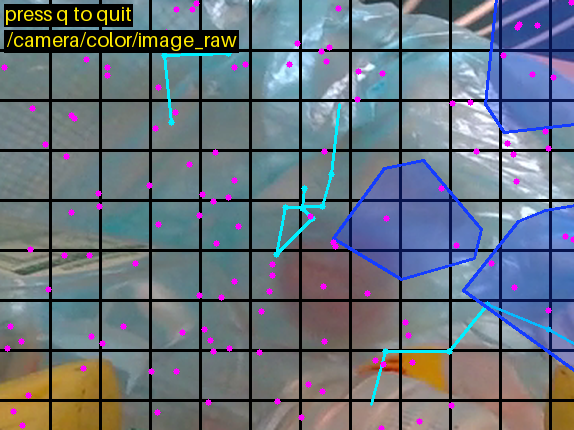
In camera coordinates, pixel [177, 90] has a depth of 15.7 cm.
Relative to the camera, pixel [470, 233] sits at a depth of 14.5 cm.
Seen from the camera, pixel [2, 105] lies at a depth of 16.2 cm.
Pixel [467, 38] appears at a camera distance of 13.9 cm.
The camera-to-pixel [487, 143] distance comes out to 13.7 cm.
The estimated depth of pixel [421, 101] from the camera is 14.0 cm.
